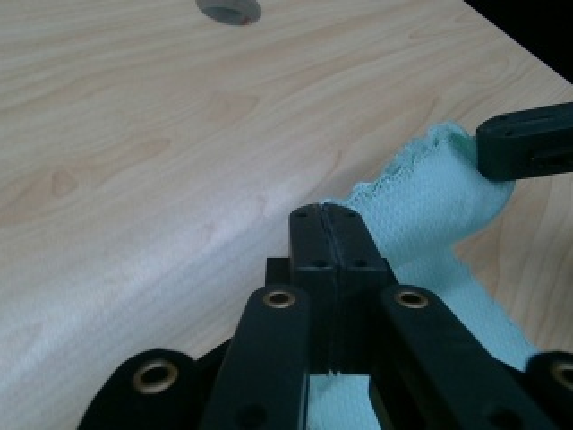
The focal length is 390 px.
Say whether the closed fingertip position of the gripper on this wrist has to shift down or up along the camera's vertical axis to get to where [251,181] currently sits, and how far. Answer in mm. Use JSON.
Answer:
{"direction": "up", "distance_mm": 26}

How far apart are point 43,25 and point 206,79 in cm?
10.4

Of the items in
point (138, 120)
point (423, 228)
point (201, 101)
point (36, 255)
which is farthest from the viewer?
point (201, 101)

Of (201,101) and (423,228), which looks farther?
(201,101)

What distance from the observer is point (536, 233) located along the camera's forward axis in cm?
25.1

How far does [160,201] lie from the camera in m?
0.20

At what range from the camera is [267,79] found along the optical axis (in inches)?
10.35

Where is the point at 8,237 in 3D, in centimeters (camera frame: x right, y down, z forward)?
(-12.1, 1.0, 16.7)

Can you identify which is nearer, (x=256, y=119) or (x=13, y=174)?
(x=13, y=174)

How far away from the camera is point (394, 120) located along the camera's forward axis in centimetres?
27.4

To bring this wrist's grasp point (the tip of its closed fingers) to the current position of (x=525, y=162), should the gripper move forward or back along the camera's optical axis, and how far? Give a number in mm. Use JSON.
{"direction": "forward", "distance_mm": 41}

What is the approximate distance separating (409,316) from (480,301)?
166 mm

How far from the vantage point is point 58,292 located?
160mm

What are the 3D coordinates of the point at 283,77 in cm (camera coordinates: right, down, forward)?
(-0.2, -9.5, 26.9)

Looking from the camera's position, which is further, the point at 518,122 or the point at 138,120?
the point at 138,120

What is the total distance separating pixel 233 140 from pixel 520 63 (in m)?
0.30

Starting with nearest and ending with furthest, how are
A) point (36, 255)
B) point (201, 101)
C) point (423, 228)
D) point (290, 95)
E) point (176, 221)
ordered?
point (423, 228)
point (36, 255)
point (176, 221)
point (201, 101)
point (290, 95)

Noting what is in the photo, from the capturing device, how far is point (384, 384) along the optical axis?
0.07 m

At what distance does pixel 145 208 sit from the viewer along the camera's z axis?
0.19m

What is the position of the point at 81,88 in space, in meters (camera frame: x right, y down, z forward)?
(-0.117, -0.072, 0.219)

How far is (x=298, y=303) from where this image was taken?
7.2 cm

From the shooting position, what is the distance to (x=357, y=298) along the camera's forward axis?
7.9 cm

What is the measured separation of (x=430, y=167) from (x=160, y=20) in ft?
0.71

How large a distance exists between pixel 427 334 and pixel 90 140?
0.20 meters

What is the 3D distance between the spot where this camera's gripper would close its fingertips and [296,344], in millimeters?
54

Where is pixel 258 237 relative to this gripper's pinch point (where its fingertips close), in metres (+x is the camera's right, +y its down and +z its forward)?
(-0.023, 0.004, 0.085)

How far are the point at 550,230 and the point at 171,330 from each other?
0.24 metres
